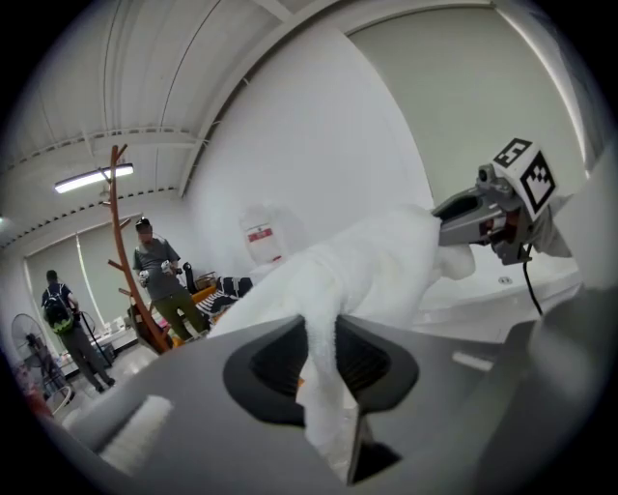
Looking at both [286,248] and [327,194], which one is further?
[286,248]

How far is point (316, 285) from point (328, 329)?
1.31 inches

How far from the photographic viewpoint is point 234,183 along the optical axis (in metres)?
1.44

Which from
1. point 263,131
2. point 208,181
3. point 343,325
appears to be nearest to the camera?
point 343,325

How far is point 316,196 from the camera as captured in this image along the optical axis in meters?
0.94

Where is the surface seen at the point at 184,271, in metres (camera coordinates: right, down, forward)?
(-2.751, 0.568, 2.516)

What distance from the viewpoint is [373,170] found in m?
0.70

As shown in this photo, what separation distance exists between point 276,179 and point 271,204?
21.4 cm

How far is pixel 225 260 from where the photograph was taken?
215.7 centimetres

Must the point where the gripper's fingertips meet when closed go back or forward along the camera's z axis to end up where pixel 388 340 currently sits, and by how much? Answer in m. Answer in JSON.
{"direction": "back", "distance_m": 0.047}

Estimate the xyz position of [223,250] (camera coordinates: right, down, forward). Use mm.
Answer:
(-1412, 94, 2098)

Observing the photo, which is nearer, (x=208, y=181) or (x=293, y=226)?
(x=293, y=226)

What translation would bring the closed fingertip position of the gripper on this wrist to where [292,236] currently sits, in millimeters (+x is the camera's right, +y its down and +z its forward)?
(-169, -123, 1046)

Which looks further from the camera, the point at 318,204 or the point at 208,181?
the point at 208,181

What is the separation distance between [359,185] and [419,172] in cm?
32.3

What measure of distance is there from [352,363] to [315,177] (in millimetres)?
974

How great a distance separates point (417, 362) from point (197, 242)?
13.045 ft

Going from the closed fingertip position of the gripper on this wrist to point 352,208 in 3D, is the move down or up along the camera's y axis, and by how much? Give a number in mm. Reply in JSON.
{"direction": "up", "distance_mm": 271}

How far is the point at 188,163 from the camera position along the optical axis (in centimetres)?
182.5

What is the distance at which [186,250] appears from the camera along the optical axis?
2701 millimetres

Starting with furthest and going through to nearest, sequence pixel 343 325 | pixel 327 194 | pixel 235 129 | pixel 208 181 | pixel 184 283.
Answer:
pixel 184 283
pixel 208 181
pixel 235 129
pixel 327 194
pixel 343 325

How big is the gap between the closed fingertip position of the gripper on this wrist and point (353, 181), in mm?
819

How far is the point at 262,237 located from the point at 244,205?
594 millimetres

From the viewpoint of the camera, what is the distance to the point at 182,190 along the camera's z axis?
251.7 cm

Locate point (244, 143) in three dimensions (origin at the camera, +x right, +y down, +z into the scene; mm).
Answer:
(-666, -1005, 1185)

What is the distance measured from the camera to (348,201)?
2.722 ft

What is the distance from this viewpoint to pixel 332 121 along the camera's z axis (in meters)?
0.72
